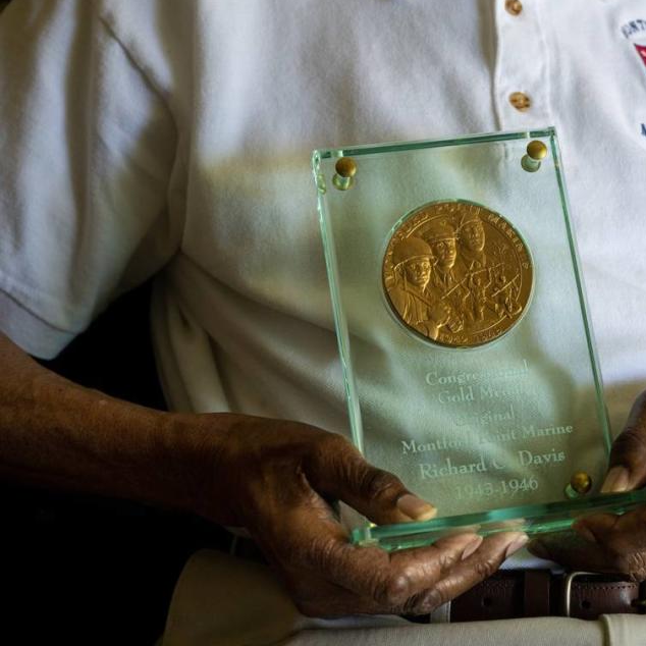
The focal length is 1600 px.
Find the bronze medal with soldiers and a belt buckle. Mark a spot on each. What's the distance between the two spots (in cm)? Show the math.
Bronze medal with soldiers: pixel (458, 273), depth ≈ 78.6 cm
Belt buckle: pixel (638, 602), depth ≈ 84.2 cm
Difference across the image ≈ 19.5 cm
Depth difference = 84.2 - 78.6 = 5.6 cm
Distance = √(difference across the image² + depth difference²) = √(19.5² + 5.6²) = 20.3 cm
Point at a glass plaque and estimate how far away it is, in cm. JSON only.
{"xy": [466, 333], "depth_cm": 78.7}
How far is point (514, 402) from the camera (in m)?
0.790
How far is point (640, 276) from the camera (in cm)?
88.3
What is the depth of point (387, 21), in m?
0.868
